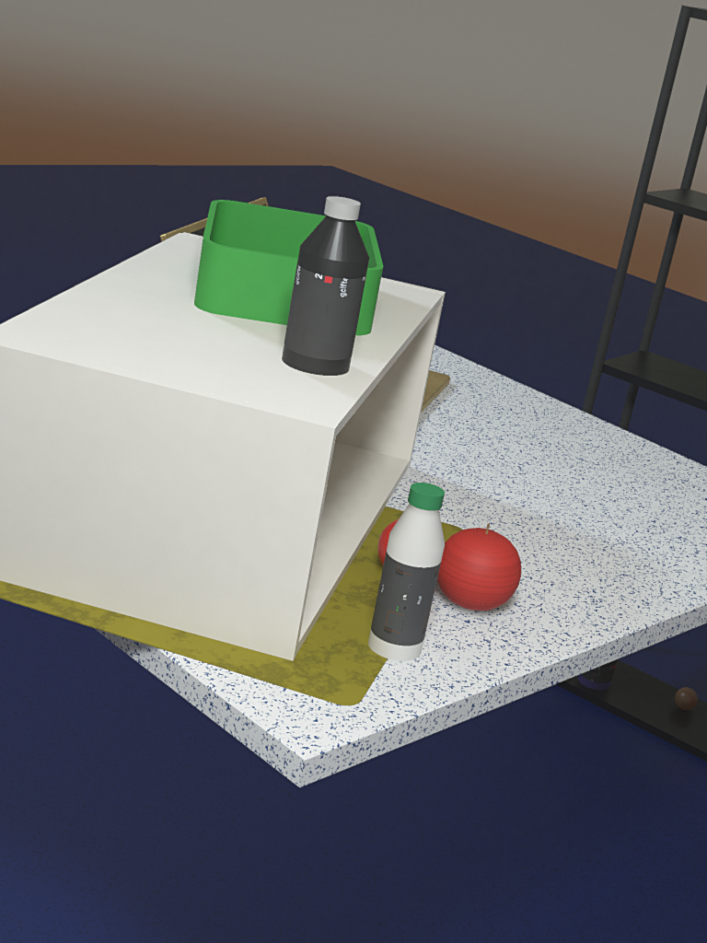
**Question:** Depth of the bottle near x=409, y=576 from the viewer?
Options: 0.7 m | 2.2 m | 1.2 m
**Answer:** 1.2 m

**Question:** When you look at this photo, can you tell me which of the two, the point at x=221, y=454 or the point at x=338, y=491, is positioned farther away from the camera that took it?
Options: the point at x=221, y=454 | the point at x=338, y=491
**Answer:** the point at x=338, y=491

**Question:** Do you think the point at x=72, y=448 or the point at x=408, y=276 is closer to the camera?
Options: the point at x=72, y=448 | the point at x=408, y=276
**Answer:** the point at x=72, y=448

**Question:** I want to know how far the point at x=221, y=454 is from the bottle near x=409, y=576.
Options: 0.1 m | 0.3 m | 0.2 m | 0.6 m
**Answer:** 0.2 m

